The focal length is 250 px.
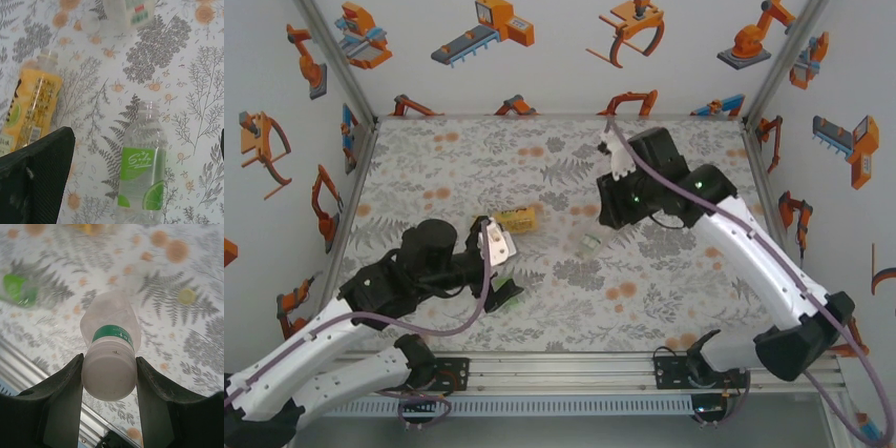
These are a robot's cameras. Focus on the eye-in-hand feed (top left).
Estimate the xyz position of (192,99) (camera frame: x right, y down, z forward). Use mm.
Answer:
(120, -18, 358)

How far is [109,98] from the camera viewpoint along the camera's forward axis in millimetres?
395

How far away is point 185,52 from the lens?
37.2 cm

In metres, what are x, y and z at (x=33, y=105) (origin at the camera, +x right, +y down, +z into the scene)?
(-0.109, -0.010, 0.366)

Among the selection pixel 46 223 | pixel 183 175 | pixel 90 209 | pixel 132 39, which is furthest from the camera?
pixel 132 39

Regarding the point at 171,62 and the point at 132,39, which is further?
the point at 132,39

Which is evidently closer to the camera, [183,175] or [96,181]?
[183,175]

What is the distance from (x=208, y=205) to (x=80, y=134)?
0.215 meters

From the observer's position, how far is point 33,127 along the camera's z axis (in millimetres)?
366

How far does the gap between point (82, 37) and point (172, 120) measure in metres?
0.209

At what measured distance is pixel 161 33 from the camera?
0.388 m

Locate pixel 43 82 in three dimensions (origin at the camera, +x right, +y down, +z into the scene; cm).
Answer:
(-9.7, -4.2, 37.1)

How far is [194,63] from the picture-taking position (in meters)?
0.365

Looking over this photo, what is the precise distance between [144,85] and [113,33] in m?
0.106

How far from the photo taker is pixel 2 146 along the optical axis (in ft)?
1.192

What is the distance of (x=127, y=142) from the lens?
1.076ft

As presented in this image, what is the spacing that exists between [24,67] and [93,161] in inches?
8.15

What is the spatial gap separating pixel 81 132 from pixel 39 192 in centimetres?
29.7

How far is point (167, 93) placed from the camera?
0.370 meters

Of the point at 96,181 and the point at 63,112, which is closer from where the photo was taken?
the point at 96,181

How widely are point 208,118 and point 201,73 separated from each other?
6.9cm

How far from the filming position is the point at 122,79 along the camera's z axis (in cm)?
39.4

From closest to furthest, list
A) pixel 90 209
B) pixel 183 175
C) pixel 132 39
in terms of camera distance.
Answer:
pixel 183 175 < pixel 90 209 < pixel 132 39
